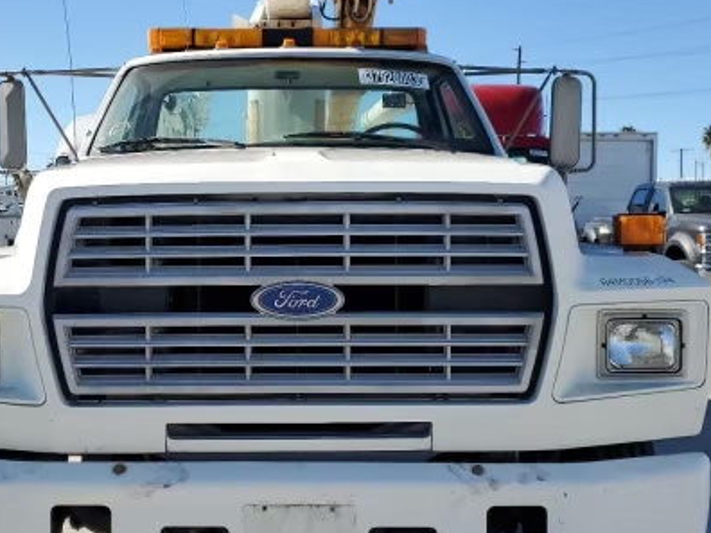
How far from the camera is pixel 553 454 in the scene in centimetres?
315

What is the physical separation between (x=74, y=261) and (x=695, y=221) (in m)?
11.8

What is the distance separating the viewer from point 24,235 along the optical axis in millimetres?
3081

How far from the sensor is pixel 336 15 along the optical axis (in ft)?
23.1

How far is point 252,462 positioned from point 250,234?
0.67 m

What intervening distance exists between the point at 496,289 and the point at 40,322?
1.38 metres

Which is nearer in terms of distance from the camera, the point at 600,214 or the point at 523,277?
the point at 523,277

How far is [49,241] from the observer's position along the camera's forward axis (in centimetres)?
292

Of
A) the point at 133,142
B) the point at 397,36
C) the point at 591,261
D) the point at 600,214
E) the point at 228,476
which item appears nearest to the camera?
the point at 228,476

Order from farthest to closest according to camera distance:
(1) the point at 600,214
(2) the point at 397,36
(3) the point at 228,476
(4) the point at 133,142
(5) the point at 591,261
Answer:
(1) the point at 600,214, (2) the point at 397,36, (4) the point at 133,142, (5) the point at 591,261, (3) the point at 228,476

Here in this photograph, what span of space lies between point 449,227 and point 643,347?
0.71 m

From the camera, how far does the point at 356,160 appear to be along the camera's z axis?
11.2ft

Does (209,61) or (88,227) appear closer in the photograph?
(88,227)

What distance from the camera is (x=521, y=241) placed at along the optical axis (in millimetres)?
3045

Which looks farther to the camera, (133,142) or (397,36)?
(397,36)

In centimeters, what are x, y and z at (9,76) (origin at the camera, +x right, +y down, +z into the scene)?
(-164, -90, 460)

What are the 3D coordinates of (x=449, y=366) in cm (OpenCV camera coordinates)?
(28, 30, 299)

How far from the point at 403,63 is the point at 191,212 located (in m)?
2.12

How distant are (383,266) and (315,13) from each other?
15.3 feet

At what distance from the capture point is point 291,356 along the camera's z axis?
2.93 metres

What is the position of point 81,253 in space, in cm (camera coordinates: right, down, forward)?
(-82, -4, 292)

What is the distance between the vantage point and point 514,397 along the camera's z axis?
3024mm

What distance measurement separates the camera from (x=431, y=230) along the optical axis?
299cm
